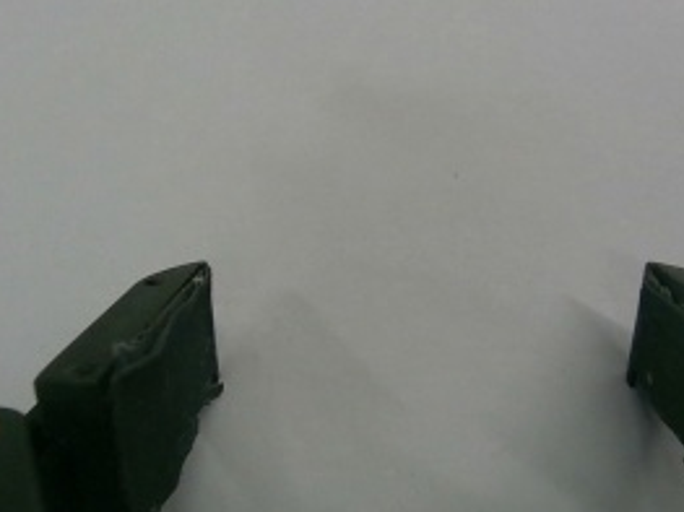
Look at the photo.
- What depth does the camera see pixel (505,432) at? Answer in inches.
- 4.0 inches
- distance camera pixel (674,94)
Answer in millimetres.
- 135 millimetres
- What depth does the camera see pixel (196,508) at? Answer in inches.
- 3.8 inches
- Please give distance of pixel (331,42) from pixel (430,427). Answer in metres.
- 0.102 metres
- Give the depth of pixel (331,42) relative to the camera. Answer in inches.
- 5.9 inches
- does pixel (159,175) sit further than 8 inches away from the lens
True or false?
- false
